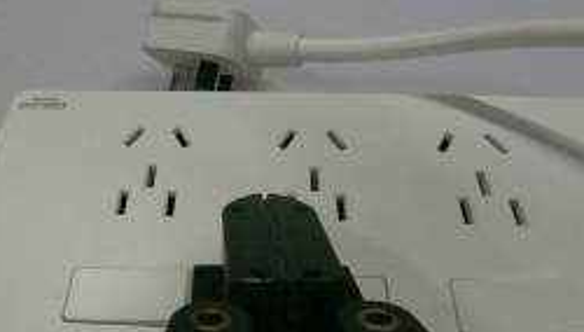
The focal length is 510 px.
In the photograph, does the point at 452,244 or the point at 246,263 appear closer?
the point at 246,263

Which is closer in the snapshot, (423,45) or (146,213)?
(146,213)

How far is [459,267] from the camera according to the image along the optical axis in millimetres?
123

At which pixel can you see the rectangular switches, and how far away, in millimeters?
(115, 295), 109 millimeters

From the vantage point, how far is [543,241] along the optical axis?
0.129 meters

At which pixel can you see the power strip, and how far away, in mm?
[80, 213], 123 mm

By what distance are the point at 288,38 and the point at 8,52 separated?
11.9 centimetres

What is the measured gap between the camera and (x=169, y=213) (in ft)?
0.428

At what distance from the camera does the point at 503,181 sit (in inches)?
5.53

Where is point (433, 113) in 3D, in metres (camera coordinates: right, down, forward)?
(0.040, -0.015, 0.155)

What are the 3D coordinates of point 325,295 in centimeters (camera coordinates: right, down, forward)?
(0.5, 2.0, 7.7)

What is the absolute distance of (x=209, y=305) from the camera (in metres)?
0.073

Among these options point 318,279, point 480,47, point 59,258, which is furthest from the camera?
point 480,47

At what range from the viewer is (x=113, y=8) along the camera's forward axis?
21.9 centimetres

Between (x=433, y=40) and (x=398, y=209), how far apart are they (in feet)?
0.165

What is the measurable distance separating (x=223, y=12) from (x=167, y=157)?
51 millimetres

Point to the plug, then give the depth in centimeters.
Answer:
(202,43), 15.7 centimeters

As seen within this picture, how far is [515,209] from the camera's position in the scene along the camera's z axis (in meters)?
0.137

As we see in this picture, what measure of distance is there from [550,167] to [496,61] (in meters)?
0.076

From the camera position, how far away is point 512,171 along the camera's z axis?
0.143 meters
